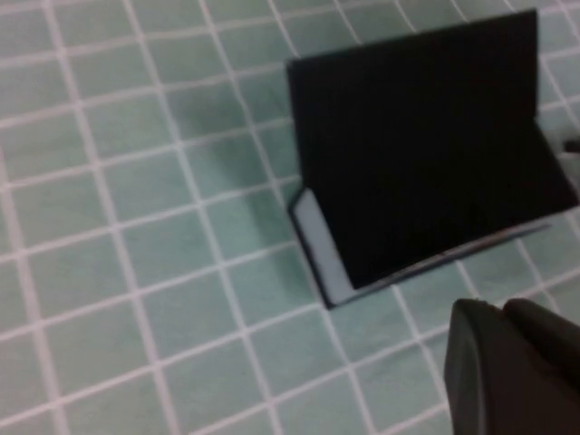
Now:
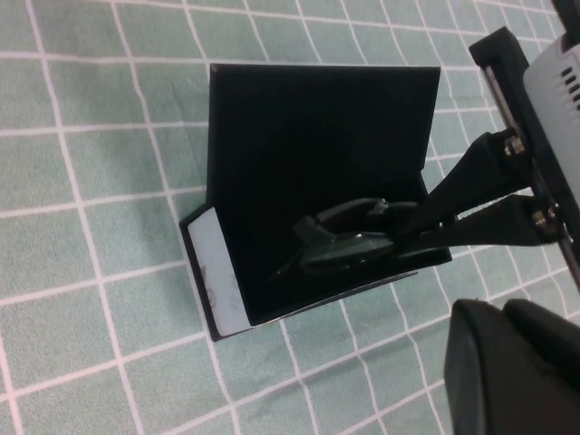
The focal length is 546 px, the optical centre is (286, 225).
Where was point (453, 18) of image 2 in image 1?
out of view
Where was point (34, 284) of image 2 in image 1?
[169, 272]
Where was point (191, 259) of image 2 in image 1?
[300, 238]
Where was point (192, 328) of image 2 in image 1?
[306, 299]
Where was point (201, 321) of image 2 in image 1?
[313, 292]
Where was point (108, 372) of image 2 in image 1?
[233, 341]
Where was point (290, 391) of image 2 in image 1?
[408, 352]
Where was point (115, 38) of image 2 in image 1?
[216, 59]
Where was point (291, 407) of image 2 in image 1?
[412, 369]
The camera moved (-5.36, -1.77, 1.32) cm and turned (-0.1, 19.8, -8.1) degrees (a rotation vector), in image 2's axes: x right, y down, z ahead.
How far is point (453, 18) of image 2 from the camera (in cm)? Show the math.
In image 1: out of view, so can't triangulate
Depth ≈ 52.4 cm
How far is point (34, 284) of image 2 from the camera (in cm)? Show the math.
In image 1: (169, 272)
Lens distortion: small
Without the rotation = (169, 272) rotated by (0.1, -19.8, 8.1) degrees = (-60, 244)
Disparity in x = -60 - 34 = -94 px
Pixels from centre = -60 - 286 = -346 px
Depth = (focal length * move right - pixels from centre * move ahead) / disparity = (546 * (-5.36) - (-346) * 1.32) / (-94) = (-2926.56 - (-456.72)) / (-94) = -2469.84 / (-94) = 26.3 cm
